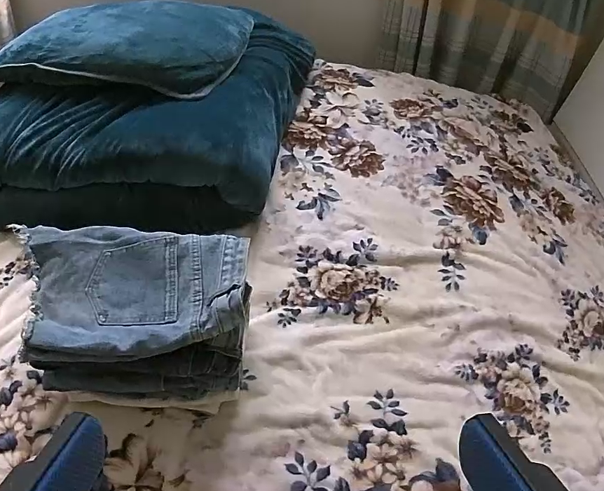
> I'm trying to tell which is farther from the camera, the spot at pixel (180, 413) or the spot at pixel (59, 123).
spot at pixel (59, 123)
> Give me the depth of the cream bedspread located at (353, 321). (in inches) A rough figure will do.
32
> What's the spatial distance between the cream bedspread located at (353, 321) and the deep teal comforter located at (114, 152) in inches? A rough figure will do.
24
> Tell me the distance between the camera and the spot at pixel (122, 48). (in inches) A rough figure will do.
36
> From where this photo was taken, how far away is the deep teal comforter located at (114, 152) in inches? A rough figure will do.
33
